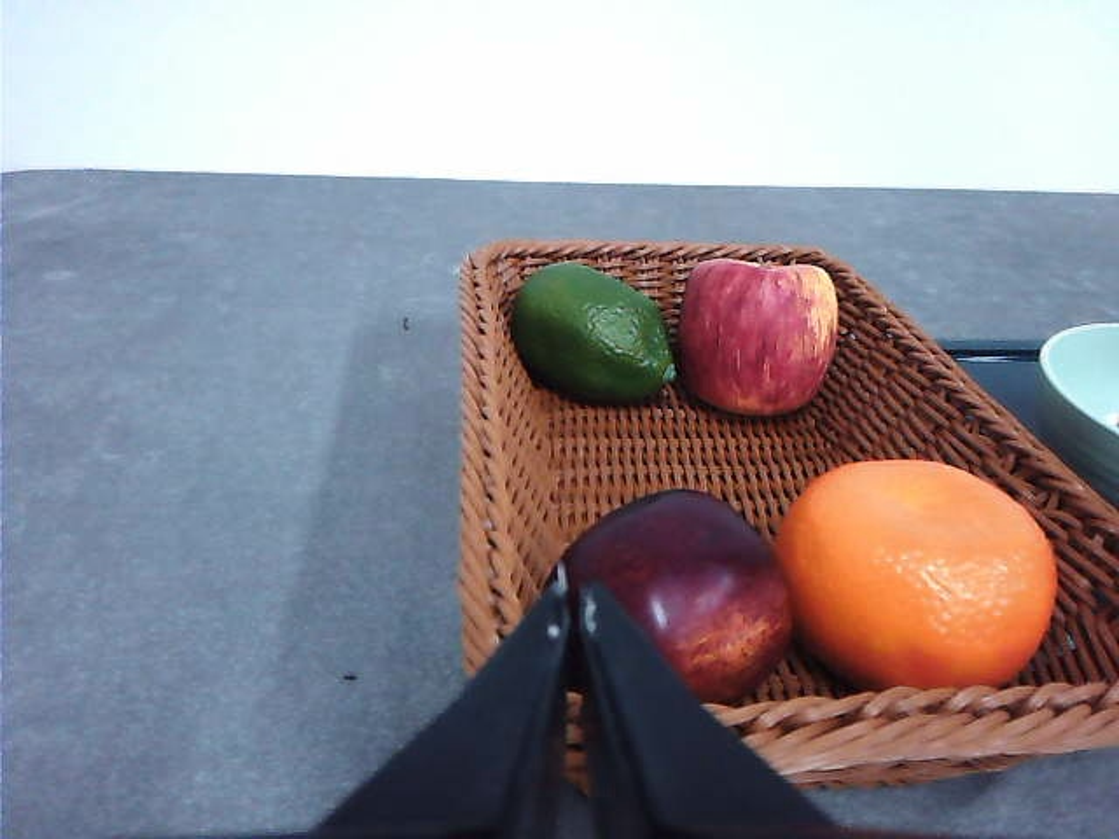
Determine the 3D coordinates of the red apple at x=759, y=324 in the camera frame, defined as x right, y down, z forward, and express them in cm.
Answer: (7.5, -3.9, 33.4)
